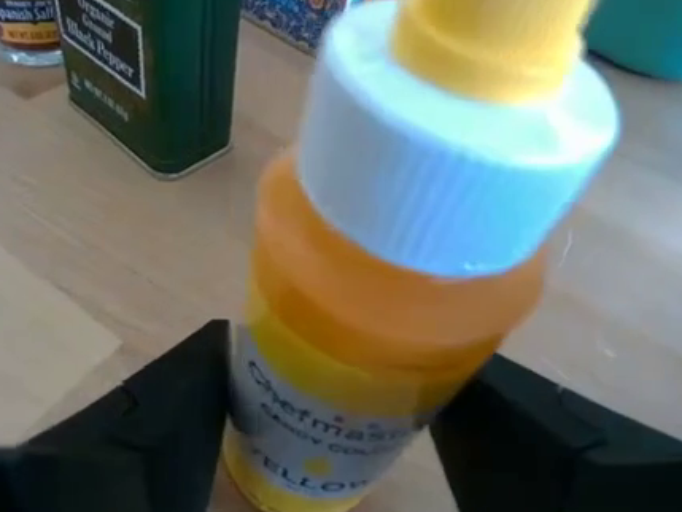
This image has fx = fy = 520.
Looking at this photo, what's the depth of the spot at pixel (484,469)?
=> 8.2 cm or so.
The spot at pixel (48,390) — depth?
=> That's 11.1 cm.
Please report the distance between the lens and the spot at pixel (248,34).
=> Maybe 23.2 cm.
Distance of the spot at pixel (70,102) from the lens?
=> It's about 17.5 cm away.
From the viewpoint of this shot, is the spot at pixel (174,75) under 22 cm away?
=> Yes
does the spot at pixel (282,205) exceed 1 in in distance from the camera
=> Yes
